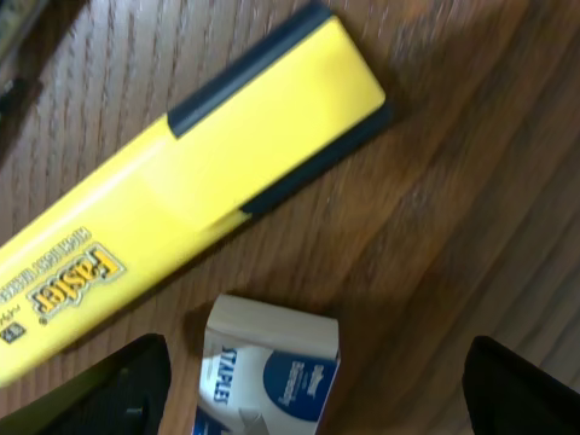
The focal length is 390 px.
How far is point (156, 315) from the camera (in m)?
0.100
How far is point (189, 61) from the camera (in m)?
0.075
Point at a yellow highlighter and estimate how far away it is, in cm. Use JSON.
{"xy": [154, 212], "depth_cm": 7.2}
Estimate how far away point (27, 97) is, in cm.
7.6
